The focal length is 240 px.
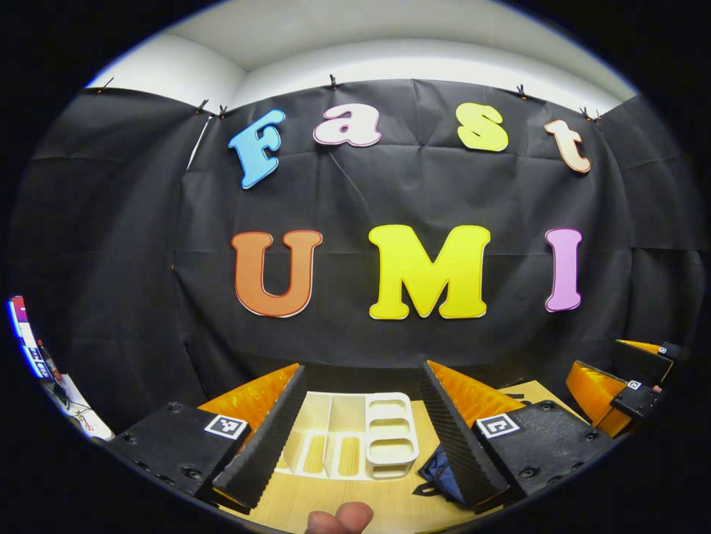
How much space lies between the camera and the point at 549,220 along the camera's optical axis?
0.516 meters

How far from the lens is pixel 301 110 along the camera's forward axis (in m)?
0.621

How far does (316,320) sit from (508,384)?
0.702 m

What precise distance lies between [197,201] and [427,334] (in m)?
0.888

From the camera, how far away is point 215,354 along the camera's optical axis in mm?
688

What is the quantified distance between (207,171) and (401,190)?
2.220 feet

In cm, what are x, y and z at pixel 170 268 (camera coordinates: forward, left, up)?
(63.7, 64.8, -0.1)

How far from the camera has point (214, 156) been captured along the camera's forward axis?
65.7 cm

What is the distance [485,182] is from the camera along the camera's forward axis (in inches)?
22.31

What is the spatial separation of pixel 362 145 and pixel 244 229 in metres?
0.454

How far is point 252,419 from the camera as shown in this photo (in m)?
0.077

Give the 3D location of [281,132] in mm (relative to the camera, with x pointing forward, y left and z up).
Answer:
(633, 250, 505)

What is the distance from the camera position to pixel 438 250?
0.597m

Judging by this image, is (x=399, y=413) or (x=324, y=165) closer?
(x=399, y=413)

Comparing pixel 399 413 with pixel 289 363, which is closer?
pixel 399 413

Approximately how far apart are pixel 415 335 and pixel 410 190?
454 mm

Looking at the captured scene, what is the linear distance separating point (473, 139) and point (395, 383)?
876 millimetres

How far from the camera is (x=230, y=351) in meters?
0.679

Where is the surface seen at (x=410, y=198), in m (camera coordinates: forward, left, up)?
(0.600, -0.148, 0.211)

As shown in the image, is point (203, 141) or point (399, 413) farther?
point (203, 141)

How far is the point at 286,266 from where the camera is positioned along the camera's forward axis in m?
0.650
